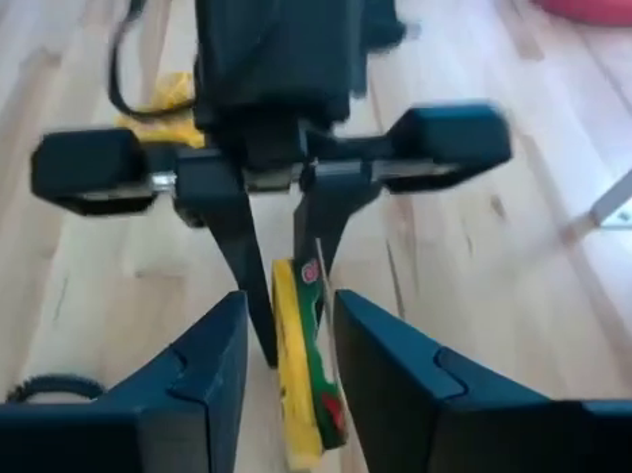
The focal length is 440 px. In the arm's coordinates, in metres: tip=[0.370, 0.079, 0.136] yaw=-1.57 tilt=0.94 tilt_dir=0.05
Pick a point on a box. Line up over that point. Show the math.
Box: pixel (303, 372)
Spot straight below the gripper: (293, 429)
Offset right in the picture: about 0.003 m
Offset up in the picture: about 0.004 m
Picture right, in the arm's axes = (cos(yaw), sin(yaw)) = (cos(-1.57), sin(-1.57)) = (0.001, -1.000)
Picture up, in the arm's axes = (-sin(yaw), cos(yaw)) = (1.000, 0.001)
Move = offset right * picture right + offset up * picture up = 0.003 * (0.001, -1.000) + 0.004 * (1.000, 0.001) = (0.004, -0.003) m
New position = tip + move = (0.370, 0.079) + (0.004, -0.003) = (0.374, 0.076) m
Distance to move = sqrt(0.004^2 + (-0.003)^2) = 0.005 m
Lined up already (within 0.02 m)? 0.005 < 0.02, so yes
